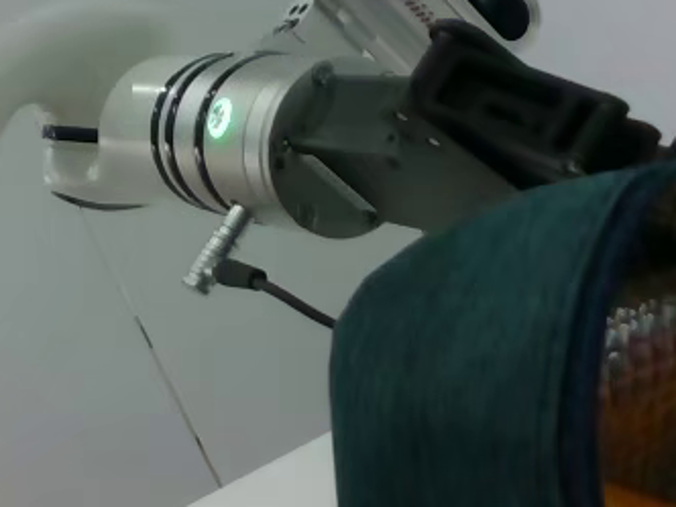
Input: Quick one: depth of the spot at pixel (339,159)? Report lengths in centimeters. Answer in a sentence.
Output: It's 37cm away.
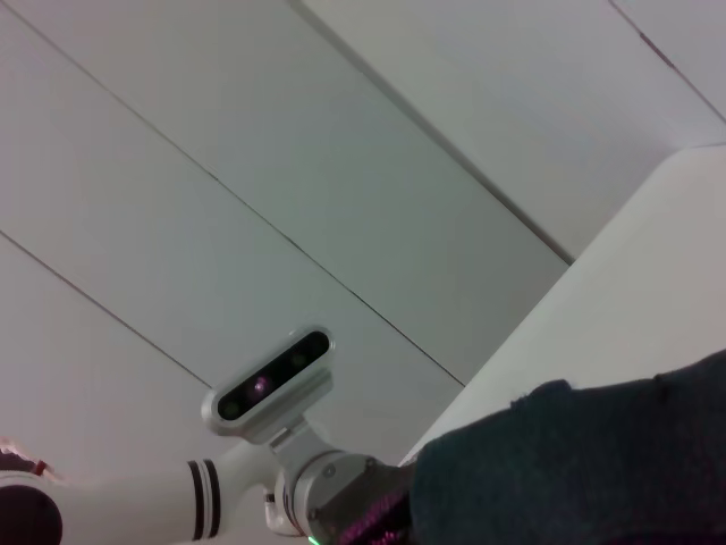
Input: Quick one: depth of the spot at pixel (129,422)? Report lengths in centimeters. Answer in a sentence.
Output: It's 153cm away.
